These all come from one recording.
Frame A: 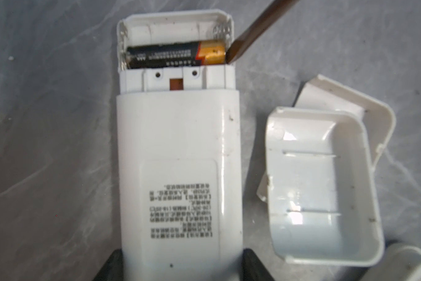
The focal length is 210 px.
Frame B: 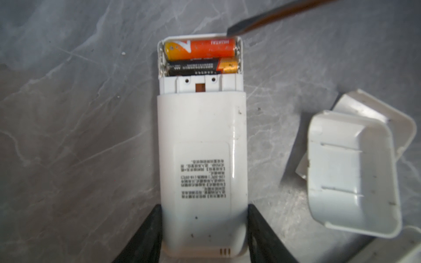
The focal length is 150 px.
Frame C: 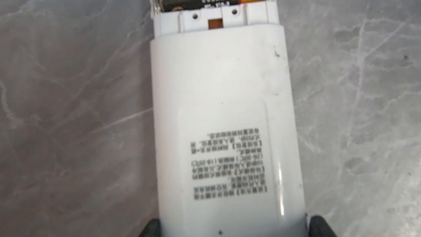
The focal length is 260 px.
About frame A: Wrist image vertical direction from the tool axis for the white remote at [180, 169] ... up
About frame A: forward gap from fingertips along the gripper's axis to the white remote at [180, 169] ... 1.1 cm
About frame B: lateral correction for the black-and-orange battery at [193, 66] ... 0.6 cm left
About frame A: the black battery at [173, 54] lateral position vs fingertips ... 0.3 cm left
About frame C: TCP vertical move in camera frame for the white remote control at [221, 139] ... up
